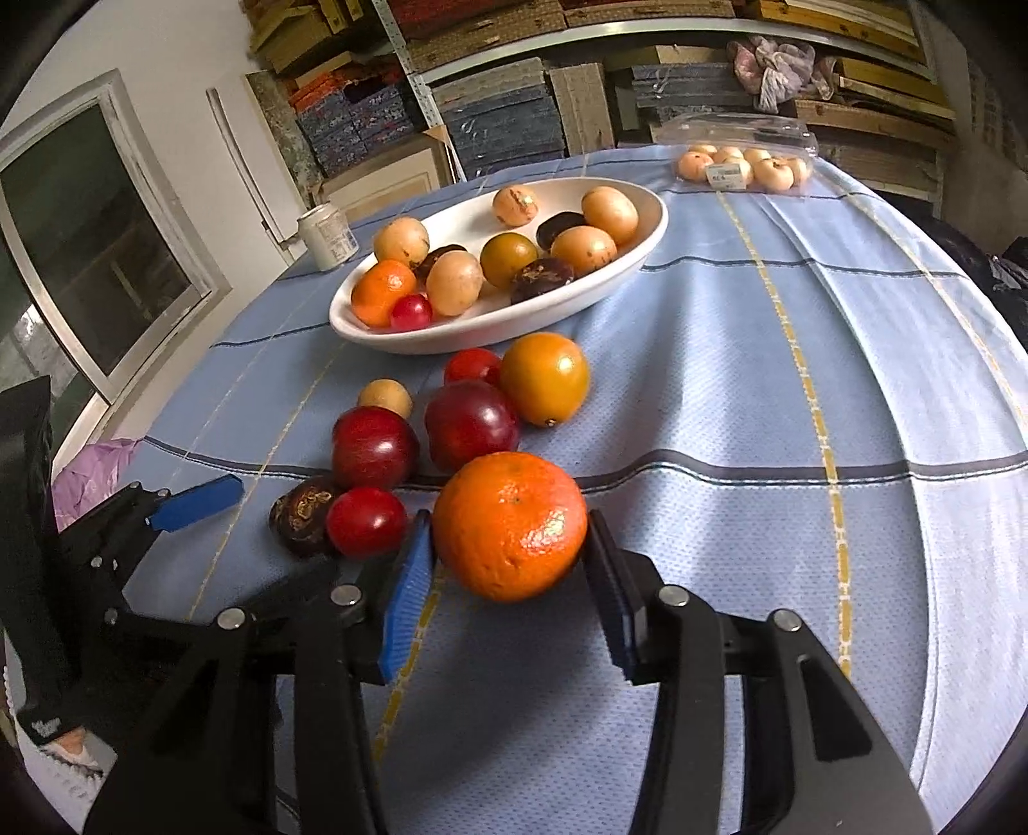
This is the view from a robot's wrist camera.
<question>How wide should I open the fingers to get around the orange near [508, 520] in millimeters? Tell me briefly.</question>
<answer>Probably around 43 mm.</answer>
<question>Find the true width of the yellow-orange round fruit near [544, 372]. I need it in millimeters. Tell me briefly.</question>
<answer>Looks like 35 mm.</answer>
